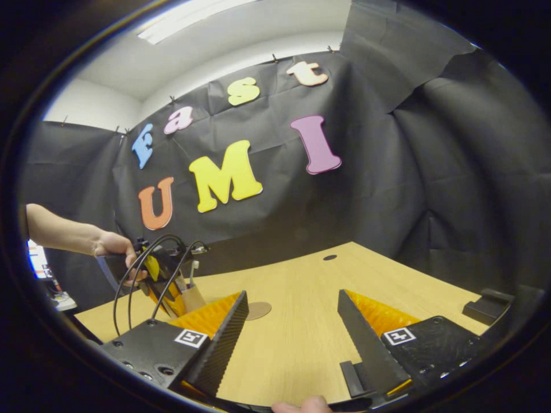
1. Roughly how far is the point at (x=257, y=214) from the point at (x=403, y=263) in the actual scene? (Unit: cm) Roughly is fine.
around 69 cm
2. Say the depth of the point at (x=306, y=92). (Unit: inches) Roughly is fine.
around 32 in
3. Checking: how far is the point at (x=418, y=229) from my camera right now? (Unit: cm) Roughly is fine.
around 58 cm
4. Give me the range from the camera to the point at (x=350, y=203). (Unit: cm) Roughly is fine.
around 72 cm
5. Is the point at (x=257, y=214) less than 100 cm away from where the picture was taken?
yes
